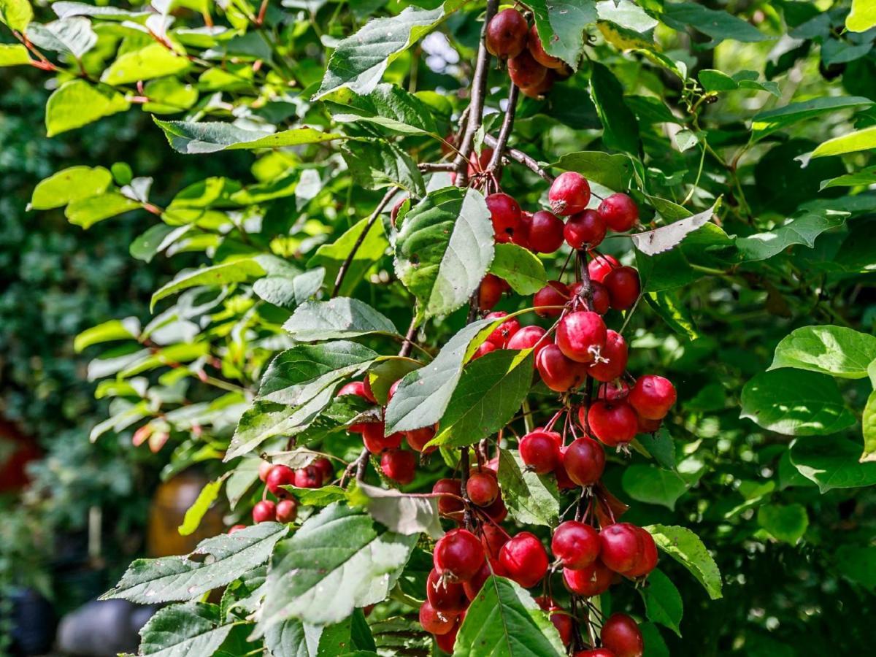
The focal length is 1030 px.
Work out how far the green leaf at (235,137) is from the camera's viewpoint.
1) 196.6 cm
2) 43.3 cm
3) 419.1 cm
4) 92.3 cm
2) 43.3 cm
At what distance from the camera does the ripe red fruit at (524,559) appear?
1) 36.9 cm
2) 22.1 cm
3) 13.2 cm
1) 36.9 cm
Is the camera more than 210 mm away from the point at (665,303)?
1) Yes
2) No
1) Yes
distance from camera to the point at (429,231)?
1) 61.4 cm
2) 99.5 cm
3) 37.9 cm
3) 37.9 cm
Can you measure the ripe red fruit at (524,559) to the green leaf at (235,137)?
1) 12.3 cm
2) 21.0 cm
2) 21.0 cm
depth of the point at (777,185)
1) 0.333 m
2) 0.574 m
2) 0.574 m
